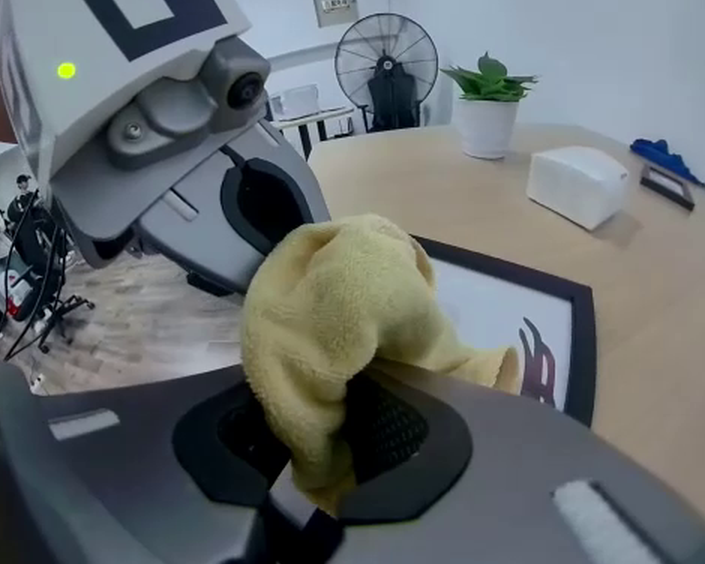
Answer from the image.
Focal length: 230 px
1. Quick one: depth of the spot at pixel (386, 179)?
31.1 cm
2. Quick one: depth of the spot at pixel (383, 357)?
9.4 cm
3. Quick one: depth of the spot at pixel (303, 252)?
9.4 cm
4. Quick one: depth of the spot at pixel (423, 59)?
143.0 cm
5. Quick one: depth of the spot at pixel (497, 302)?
13.3 cm
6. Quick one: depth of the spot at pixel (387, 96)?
166.2 cm
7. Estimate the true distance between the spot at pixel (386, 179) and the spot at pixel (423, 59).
223.4 cm
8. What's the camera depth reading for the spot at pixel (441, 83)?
142.4 cm
